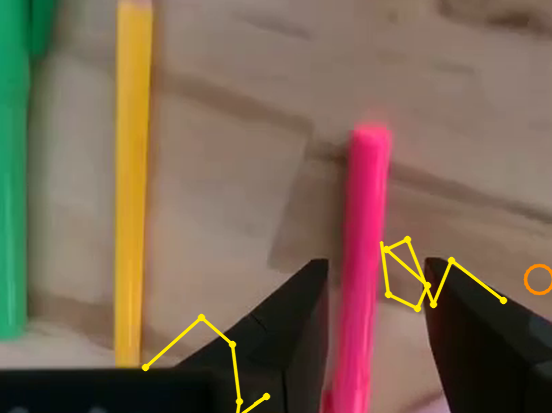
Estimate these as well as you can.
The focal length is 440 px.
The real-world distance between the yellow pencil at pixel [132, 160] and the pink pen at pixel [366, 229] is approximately 5.9 centimetres.
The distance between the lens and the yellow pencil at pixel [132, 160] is 11.1 centimetres.
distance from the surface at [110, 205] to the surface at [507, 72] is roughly 10.3 centimetres
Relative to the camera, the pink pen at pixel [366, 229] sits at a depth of 11.0 centimetres.
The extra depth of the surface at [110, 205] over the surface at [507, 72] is 3.0 centimetres.
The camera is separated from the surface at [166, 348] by 14.2 centimetres.
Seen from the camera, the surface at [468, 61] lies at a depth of 9.2 centimetres.
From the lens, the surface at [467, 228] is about 11.0 centimetres away.
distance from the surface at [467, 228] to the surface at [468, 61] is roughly 4.3 centimetres
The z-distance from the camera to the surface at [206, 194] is 11.6 centimetres.
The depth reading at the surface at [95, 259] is 13.0 centimetres.
